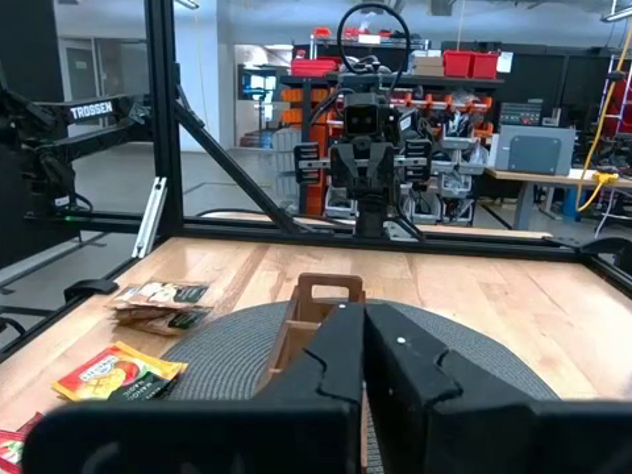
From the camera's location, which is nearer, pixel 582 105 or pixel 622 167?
pixel 622 167

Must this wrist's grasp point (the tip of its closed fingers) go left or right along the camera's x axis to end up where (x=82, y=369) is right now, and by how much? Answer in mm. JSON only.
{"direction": "left", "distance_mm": 208}

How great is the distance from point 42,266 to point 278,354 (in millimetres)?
2758

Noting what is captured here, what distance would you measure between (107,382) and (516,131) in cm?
203.8

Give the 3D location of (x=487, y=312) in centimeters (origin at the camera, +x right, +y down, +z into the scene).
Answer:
(21.8, 9.6, 54.3)

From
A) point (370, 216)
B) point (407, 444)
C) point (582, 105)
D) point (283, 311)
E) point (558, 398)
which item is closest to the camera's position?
point (407, 444)

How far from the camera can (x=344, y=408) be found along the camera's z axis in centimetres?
3.7

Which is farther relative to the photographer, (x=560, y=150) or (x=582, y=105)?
(x=582, y=105)

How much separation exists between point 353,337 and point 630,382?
46.0 centimetres

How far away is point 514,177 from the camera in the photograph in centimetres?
193.1

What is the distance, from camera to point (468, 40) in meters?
3.614

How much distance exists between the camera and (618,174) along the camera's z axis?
2068mm

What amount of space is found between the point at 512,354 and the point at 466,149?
1.720m

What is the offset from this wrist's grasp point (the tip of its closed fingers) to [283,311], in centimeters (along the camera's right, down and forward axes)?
(-5.1, 7.1, 41.7)

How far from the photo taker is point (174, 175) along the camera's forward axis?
73.8 cm

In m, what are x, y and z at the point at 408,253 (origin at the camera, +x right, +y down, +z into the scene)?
(0.159, 0.028, 0.740)

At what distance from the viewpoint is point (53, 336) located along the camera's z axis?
457 millimetres

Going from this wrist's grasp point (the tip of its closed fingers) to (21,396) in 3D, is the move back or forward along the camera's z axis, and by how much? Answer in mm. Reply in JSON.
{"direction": "forward", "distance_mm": 257}

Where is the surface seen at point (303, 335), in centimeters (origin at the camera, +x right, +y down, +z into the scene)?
(-1.1, 9.0, 39.9)

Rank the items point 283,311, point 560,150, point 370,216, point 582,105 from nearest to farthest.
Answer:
point 283,311 < point 370,216 < point 560,150 < point 582,105

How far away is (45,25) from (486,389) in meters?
2.918

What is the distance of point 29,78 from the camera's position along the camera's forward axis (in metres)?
2.210

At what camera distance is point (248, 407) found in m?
0.037

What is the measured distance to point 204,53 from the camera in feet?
12.270

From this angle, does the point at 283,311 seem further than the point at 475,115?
No

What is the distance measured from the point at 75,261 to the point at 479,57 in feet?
8.453

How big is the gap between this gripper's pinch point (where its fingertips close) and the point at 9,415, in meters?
0.370
